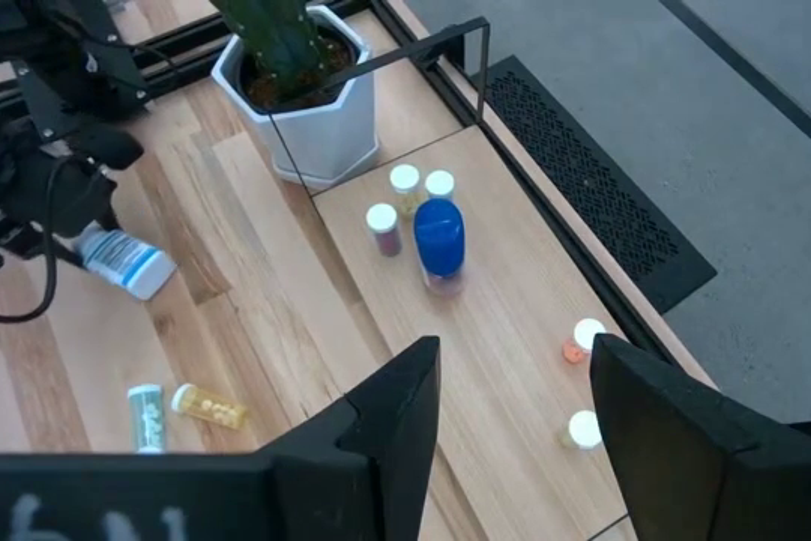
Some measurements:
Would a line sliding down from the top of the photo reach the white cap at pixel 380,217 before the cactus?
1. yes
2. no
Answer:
2
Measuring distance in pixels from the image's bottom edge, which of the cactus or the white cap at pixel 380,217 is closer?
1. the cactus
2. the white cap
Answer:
2
